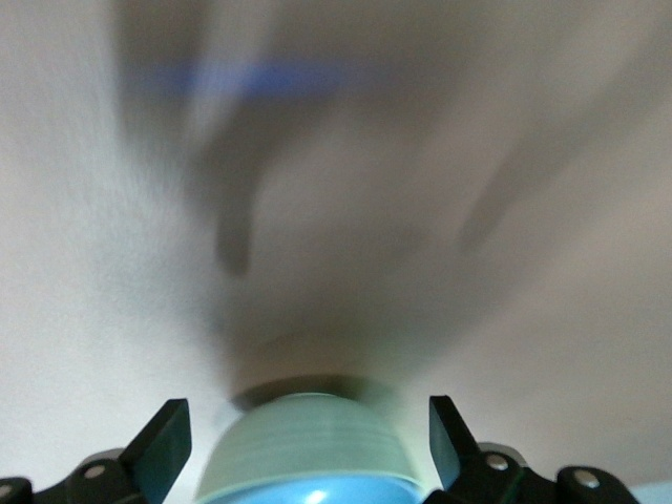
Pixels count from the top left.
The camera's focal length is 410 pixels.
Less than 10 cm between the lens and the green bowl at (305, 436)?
No
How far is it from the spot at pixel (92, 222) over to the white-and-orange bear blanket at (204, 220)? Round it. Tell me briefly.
The camera can't see the white-and-orange bear blanket from here.
